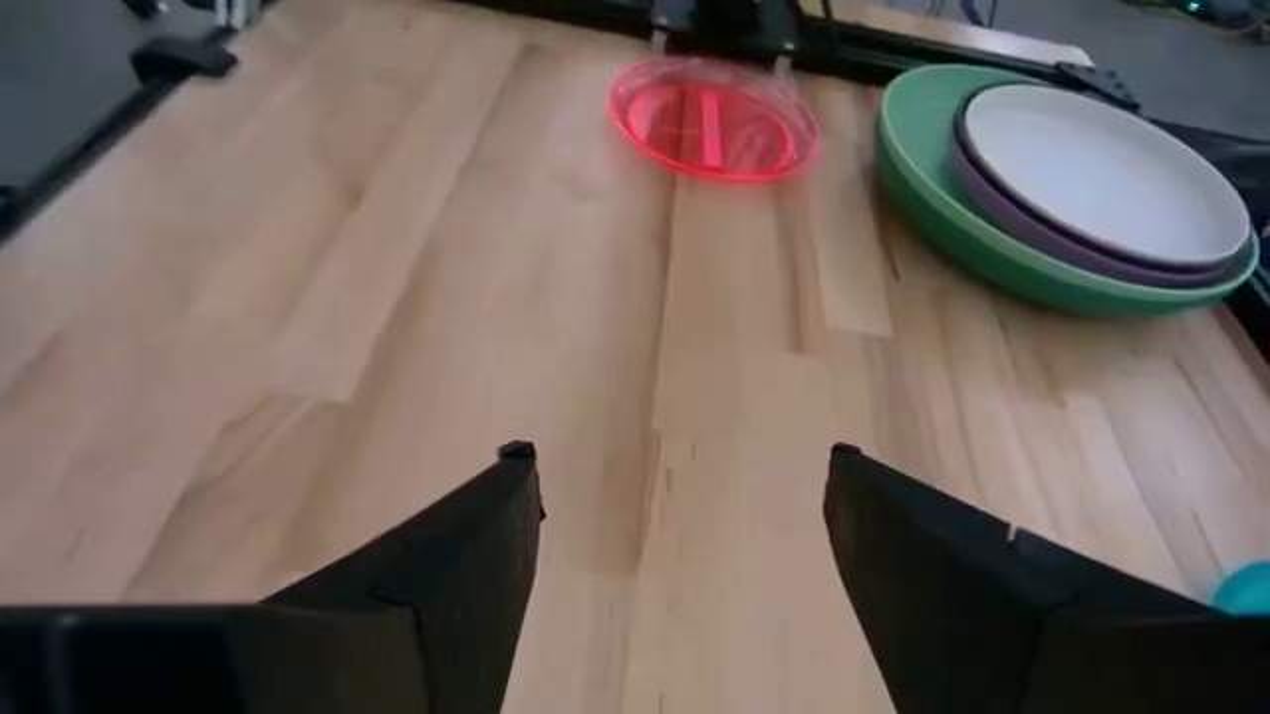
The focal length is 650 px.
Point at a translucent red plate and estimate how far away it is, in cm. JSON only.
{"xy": [707, 112], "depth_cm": 48.5}
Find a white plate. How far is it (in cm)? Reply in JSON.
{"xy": [1118, 181], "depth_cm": 42.9}
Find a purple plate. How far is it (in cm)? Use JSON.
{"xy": [1007, 215], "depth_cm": 38.7}
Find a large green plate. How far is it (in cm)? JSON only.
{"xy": [923, 98], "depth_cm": 48.2}
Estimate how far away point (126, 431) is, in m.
0.265
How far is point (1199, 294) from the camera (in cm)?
36.2
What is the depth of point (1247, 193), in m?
0.502
